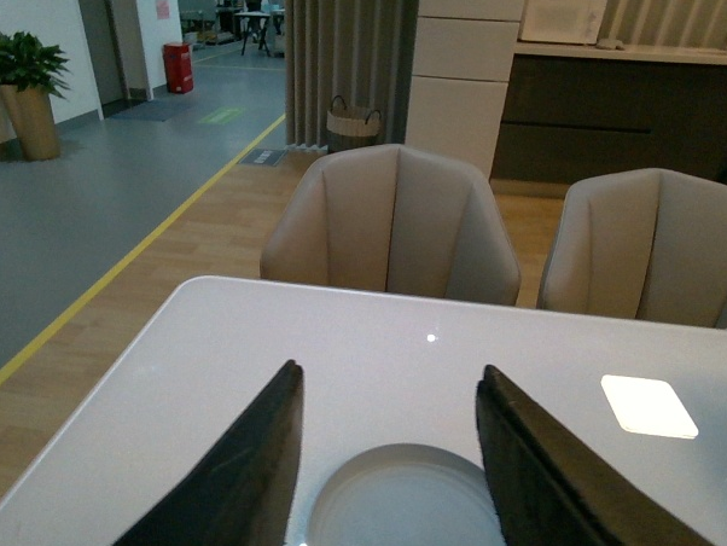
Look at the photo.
fingertip plane to the plate at pixel x=401, y=505 (centimeters) = 20.6
L/R of the plate at pixel x=401, y=505 w.r.t. gripper = right
wrist frame vert delta from the gripper's centerline to the plate at pixel x=401, y=505 (centimeters; count up as positive) = -34.2
